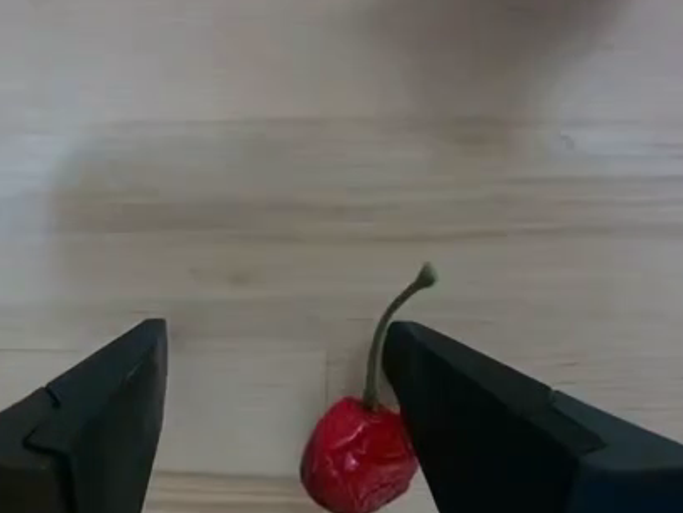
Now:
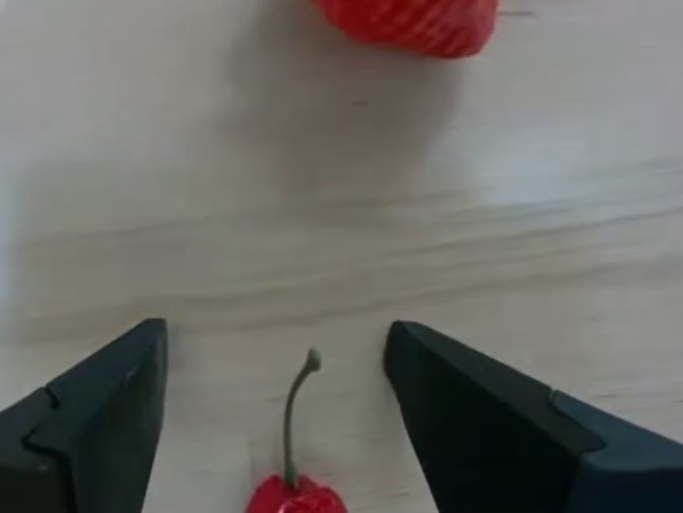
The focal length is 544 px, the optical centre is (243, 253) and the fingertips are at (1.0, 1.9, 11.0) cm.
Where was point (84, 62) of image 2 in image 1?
out of view
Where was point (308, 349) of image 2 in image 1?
[422, 263]
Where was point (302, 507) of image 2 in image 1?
[379, 429]
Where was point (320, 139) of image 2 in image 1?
[458, 44]
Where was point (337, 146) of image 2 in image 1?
[474, 53]
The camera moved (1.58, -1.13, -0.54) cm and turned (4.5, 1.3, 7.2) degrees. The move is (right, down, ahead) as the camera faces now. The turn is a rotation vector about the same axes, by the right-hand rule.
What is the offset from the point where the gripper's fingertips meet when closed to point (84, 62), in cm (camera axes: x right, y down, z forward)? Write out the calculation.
Same point in image 1: out of view, so can't triangulate
Estimated depth: about 9.7 cm
Right of the camera = (x - centre x) * depth / focal length = (84 - 243) * 9.7 / 544 = -2.8 cm
Down from the camera = (y - centre y) * depth / focal length = (62 - 253) * 9.7 / 544 = -3.4 cm
Offset = (right, down, depth) - fingertips = (-2.8, -3.4, 9.7) - (1.0, 1.9, 11.0) = (-3.8, -5.3, -1.3) cm
Is that point where the fingertips would close? no
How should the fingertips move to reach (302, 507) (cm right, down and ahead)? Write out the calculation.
Same point in image 1: (379, 429)
Lens distortion: small
Corrected for the turn = (379, 429) rotated by (-4.5, -1.3, -7.2) degrees = (394, 458)
Parallax in x = 394 - 302 = 92 px
Pixels from centre = 394 - 243 = 151 px
Depth = (focal length * move right - pixels from centre * move ahead) / parallax = (544 * 1.58 - 151 * (-0.54)) / 92 = (859.52 - (-81.54)) / 92 = 941.06 / 92 = 10.2 cm
Right of the camera = (x - centre x) * depth / focal length = (302 - 243) * 10.2 / 544 = 1.1 cm
Down from the camera = (y - centre y) * depth / focal length = (507 - 253) * 10.2 / 544 = 4.8 cm
Offset = (right, down, depth) - fingertips = (1.1, 4.8, 10.2) - (1.0, 1.9, 11.0) = (0.1, 2.9, -0.8) cm
Is that point where the fingertips would close? no
